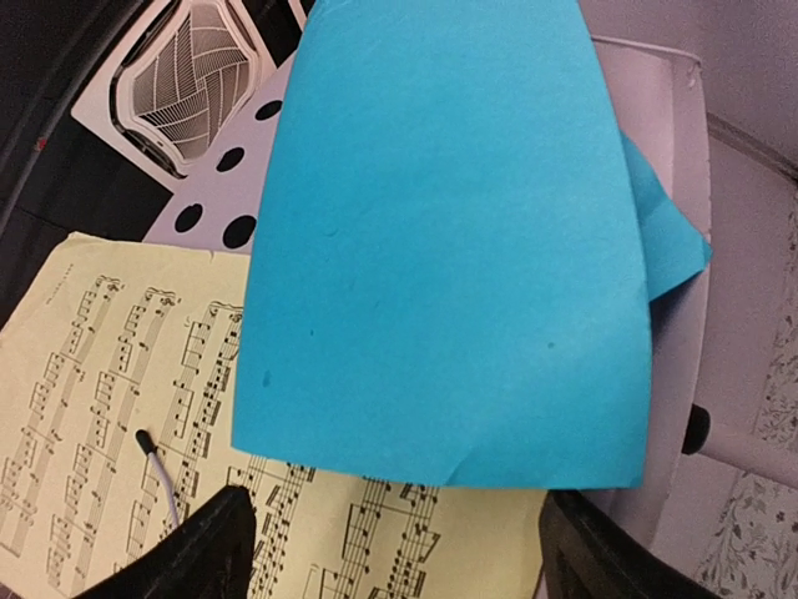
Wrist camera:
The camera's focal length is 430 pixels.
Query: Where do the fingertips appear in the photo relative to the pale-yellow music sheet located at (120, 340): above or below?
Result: Below
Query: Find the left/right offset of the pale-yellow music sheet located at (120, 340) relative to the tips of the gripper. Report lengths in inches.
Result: Left: 5.3 in
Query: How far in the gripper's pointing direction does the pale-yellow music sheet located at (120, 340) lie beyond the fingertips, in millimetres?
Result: Roughly 87 mm
